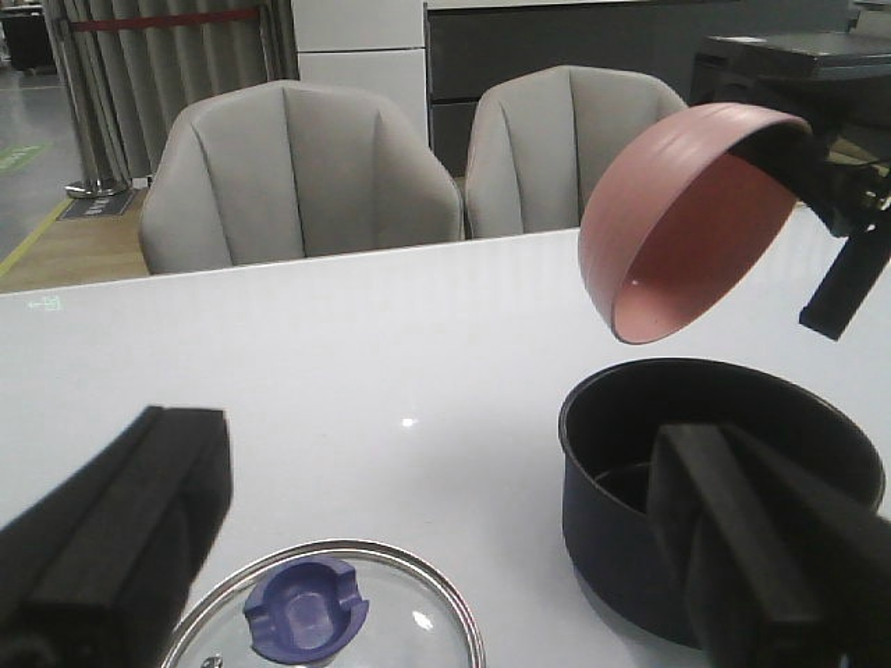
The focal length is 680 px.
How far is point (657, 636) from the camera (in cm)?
37.6
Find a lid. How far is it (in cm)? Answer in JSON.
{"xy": [332, 604], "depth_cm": 34.7}
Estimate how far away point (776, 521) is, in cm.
8.7
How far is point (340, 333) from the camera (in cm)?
70.2
